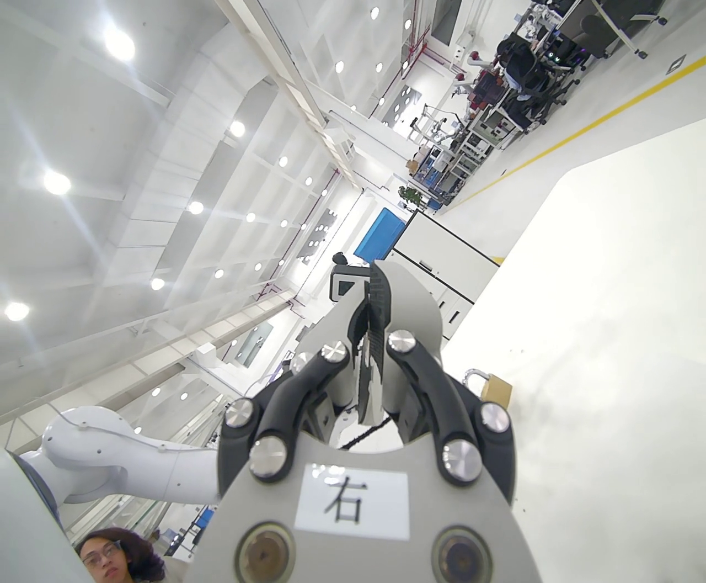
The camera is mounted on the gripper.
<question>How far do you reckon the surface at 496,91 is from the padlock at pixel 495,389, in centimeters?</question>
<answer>496 cm</answer>
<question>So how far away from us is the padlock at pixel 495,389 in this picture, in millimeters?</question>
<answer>318 mm</answer>
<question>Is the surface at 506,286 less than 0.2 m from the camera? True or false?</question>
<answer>false</answer>
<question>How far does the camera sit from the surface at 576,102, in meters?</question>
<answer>2.64 m</answer>
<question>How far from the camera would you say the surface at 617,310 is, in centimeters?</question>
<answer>24 cm</answer>
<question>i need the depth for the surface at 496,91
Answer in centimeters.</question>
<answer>379 cm</answer>
